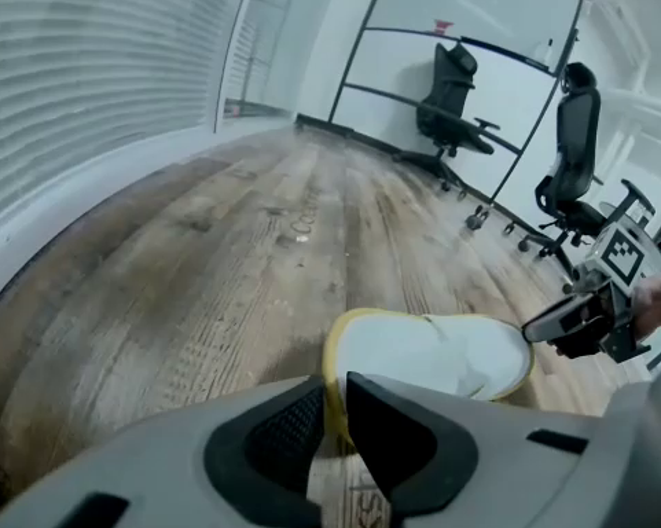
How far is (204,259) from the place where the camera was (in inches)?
8.88

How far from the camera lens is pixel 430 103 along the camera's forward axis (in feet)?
4.25

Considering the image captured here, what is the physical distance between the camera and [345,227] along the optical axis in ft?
1.27

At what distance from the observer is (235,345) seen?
16.5 centimetres

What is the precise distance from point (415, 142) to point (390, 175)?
118.5cm

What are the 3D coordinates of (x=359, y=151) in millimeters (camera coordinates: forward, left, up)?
(1239, -184, 710)

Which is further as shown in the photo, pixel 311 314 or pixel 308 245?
pixel 308 245

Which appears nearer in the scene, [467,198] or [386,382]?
[386,382]

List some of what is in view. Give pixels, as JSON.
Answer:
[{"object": "slipper", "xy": [439, 354]}]

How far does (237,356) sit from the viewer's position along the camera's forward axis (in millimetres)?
159

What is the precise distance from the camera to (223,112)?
545mm

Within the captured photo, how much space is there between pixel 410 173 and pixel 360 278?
1.19 meters

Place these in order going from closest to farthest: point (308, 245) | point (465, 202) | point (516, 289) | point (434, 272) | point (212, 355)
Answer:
point (212, 355), point (308, 245), point (434, 272), point (516, 289), point (465, 202)

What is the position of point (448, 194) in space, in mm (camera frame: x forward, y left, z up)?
(1183, -733, 438)

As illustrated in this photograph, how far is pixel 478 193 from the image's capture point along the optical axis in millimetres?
1906

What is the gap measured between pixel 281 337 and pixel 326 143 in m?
1.19

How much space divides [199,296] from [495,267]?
2.290 ft

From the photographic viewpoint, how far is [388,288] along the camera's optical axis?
0.954 ft
